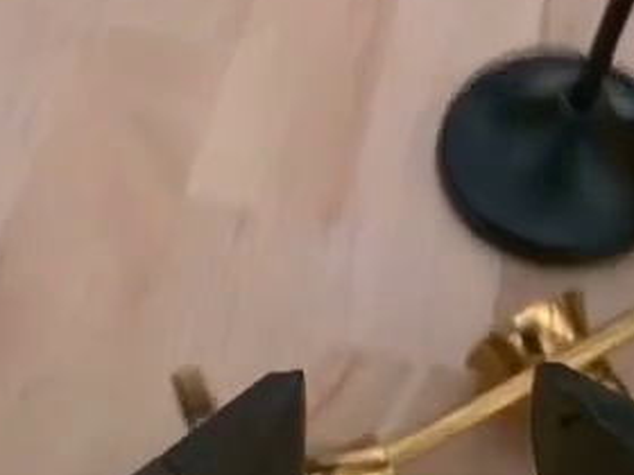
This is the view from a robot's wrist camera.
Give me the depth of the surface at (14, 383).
19.2 centimeters, roughly.
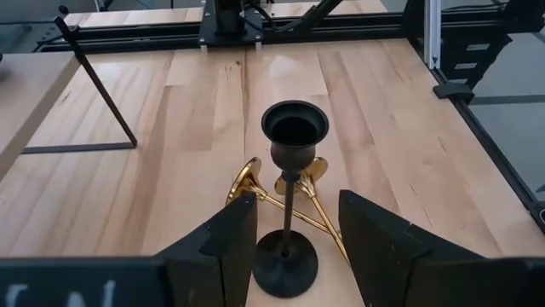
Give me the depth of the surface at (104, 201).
33.2 centimeters, roughly.
